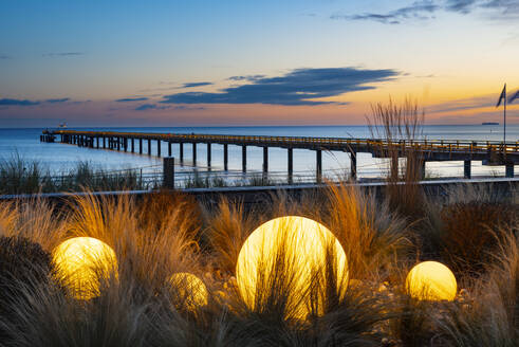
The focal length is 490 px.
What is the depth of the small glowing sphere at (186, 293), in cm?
337.9
